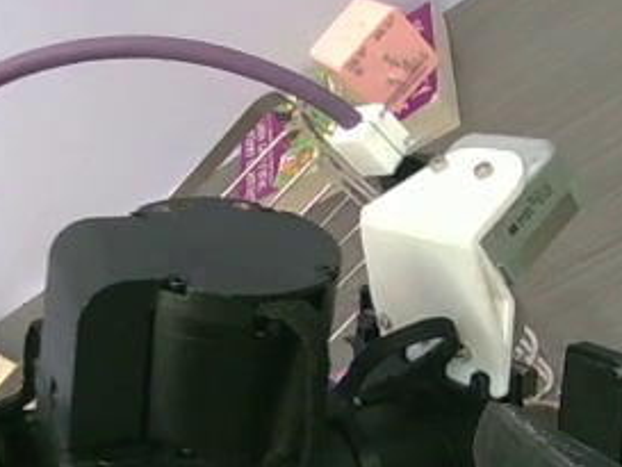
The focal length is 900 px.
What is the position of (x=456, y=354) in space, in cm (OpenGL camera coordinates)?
(4.4, -3.7, -27.2)

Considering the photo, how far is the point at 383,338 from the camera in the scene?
0.934ft

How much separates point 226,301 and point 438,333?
9.8 cm

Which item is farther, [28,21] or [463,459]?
[28,21]

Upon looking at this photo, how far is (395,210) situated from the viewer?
27.3cm

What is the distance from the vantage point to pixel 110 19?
75.1cm

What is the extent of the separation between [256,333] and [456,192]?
95mm

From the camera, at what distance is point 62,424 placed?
0.200m

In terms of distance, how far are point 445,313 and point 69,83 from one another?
602 mm

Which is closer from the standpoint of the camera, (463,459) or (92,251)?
(92,251)

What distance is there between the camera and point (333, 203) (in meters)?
0.705

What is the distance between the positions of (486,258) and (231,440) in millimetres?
92

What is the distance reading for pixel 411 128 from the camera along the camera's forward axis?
66.8 centimetres

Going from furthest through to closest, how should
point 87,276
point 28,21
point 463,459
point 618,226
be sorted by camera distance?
point 28,21, point 618,226, point 463,459, point 87,276

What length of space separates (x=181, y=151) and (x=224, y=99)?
0.243ft

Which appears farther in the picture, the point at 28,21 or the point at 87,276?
the point at 28,21

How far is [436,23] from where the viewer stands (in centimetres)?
72.2

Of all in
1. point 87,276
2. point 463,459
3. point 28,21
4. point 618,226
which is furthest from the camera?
point 28,21

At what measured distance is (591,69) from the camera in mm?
612

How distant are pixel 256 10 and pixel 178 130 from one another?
144 mm

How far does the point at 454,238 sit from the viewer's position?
255 mm

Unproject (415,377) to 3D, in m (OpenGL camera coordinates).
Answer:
(0.032, -0.044, -0.274)

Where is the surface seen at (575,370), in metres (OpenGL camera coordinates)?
(0.077, -0.040, -0.264)
